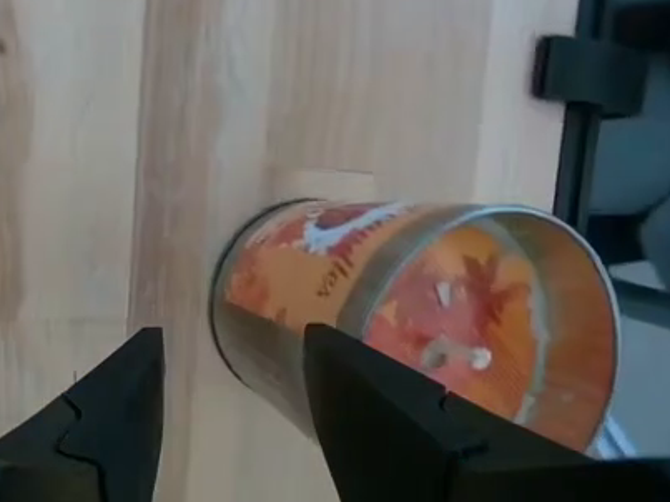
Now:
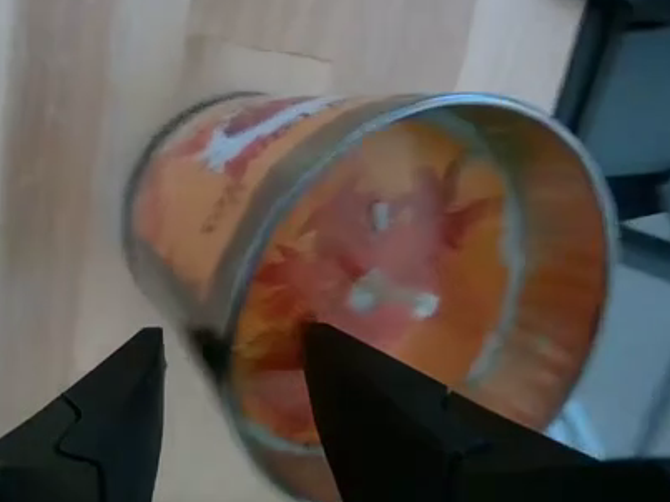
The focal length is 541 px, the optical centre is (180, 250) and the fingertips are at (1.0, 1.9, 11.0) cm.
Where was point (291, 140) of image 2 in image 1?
[386, 232]
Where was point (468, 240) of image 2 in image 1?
[507, 314]
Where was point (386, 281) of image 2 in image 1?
[450, 342]
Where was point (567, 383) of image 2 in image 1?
[593, 427]
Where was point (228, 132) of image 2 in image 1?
[320, 226]
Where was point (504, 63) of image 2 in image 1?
[510, 164]
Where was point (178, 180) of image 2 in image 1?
[278, 260]
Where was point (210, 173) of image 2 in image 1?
[313, 255]
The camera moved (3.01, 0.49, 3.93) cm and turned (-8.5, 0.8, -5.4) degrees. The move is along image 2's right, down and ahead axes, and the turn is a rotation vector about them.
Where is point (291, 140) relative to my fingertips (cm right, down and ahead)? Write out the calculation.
Match in image 1: (386, 232)
Lens distortion: small
With the camera's turn undone = (386, 232) rotated by (8.5, -0.8, 5.4) degrees = (385, 171)
Disparity in x = 385 − 291 = 94 px
Pixels from centre = 385 − 180 = 205 px
Depth = (focal length × move right − pixels from centre × move ahead) / disparity = (541 × 3.01 − 205 × 3.93) / 94 = (1628.41 − 805.65) / 94 = 822.76 / 94 = 8.8 cm
Right of the camera = (x − centre x) × depth / focal length = (291 − 180) × 8.8 / 541 = 1.8 cm
Down from the camera = (y − centre y) × depth / focal length = (140 − 250) × 8.8 / 541 = -1.8 cm
From the fingertips = (right, down, depth) − fingertips = (1.8, -1.8, 8.8) − (1.0, 1.9, 11.0) = (0.8, -3.7, -2.2) cm
If I closed now, would that point be between the fingertips? no
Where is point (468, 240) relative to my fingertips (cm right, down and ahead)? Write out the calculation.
Match in image 1: (507, 314)
Lens distortion: small, but there's too little parallax to triangulate reliably
Depth ≈ 11.1 cm
Right of the camera = (x − centre x) × depth / focal length = (468 − 180) × 11.1 / 541 = 5.9 cm
Down from the camera = (y − centre y) × depth / focal length = (240 − 250) × 11.1 / 541 = -0.2 cm
From the fingertips = (right, down, depth) − fingertips = (5.9, -0.2, 11.1) − (1.0, 1.9, 11.0) = (4.9, -2.1, 0.1) cm
If I closed now, would that point be between the fingertips? no
